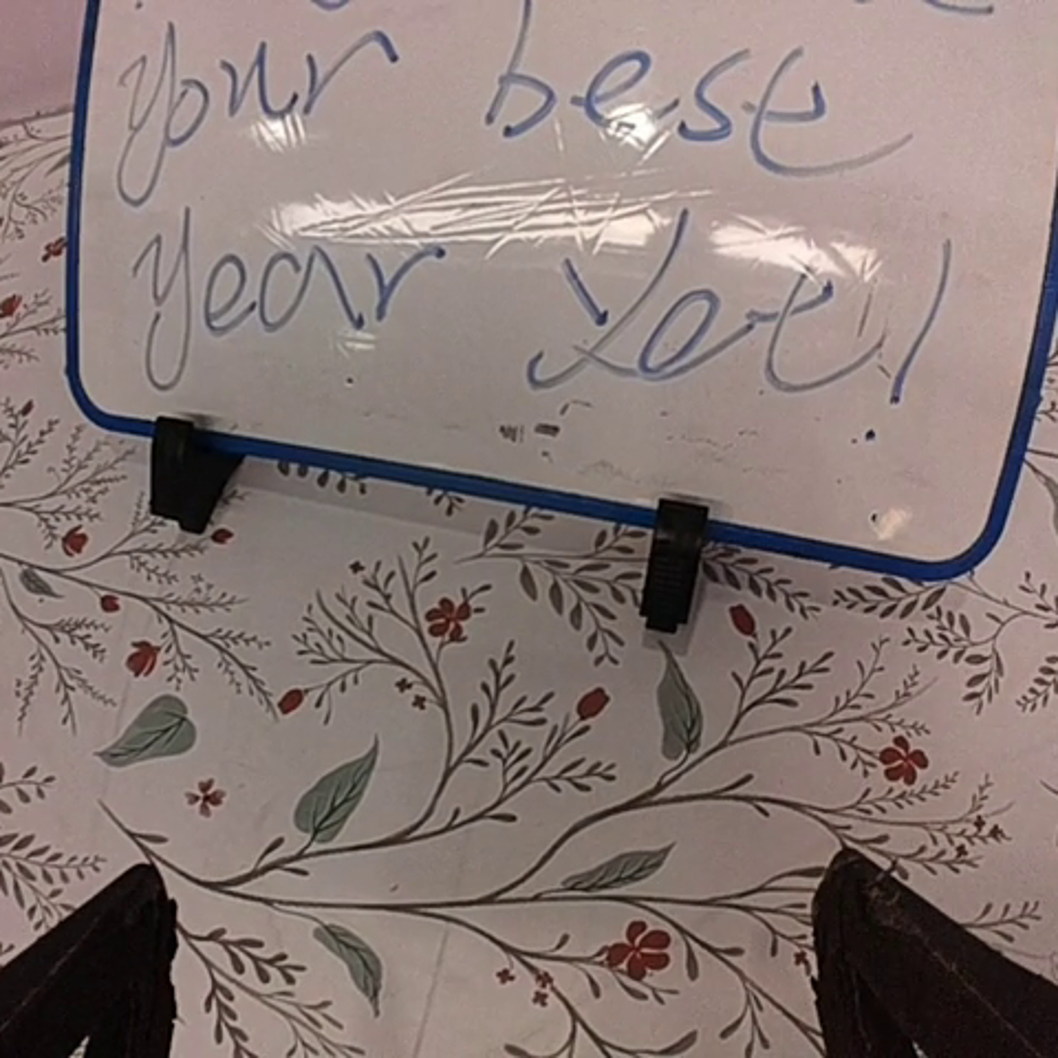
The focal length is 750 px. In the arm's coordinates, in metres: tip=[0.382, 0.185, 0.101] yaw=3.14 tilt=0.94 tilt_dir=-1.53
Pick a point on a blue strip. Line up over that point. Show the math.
Blue strip: pixel (247, 446)
Going straight down, the gripper lands at: (518, 907)
Offset right in the image ~ -0.076 m
Offset up in the image ~ 0.131 m
Image right, in the arm's axes = (cos(yaw), sin(yaw)) = (cos(3.14), sin(3.14)) = (-1.000, 0.002)
Image up, in the arm's axes = (-sin(yaw), cos(yaw)) = (-0.002, -1.000)
Move = offset right * image right + offset up * image up = -0.076 * (-1.000, 0.002) + 0.131 * (-0.002, -1.000) = (0.076, -0.131) m
New position = tip + move = (0.382, 0.185) + (0.076, -0.131) = (0.458, 0.054) m
Length of the move = sqrt(0.076**2 + (-0.131)**2) = 0.151 m
Lined up to begin with (within 0.02 m)? 0.151 >= 0.02, so no
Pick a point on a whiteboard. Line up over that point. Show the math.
Whiteboard: pixel (596, 258)
Going straight down, the gripper lands at: (518, 907)
Offset right in the image ~ 0.028 m
Offset up in the image ~ 0.146 m
Image right, in the arm's axes = (cos(yaw), sin(yaw)) = (cos(3.14), sin(3.14)) = (-1.000, 0.002)
Image up, in the arm's axes = (-sin(yaw), cos(yaw)) = (-0.002, -1.000)
Move = offset right * image right + offset up * image up = 0.028 * (-1.000, 0.002) + 0.146 * (-0.002, -1.000) = (-0.028, -0.146) m
New position = tip + move = (0.382, 0.185) + (-0.028, -0.146) = (0.354, 0.039) m
Length of the move = sqrt((-0.028)**2 + (-0.146)**2) = 0.149 m
Lined up to begin with (within 0.02 m)? 0.149 >= 0.02, so no
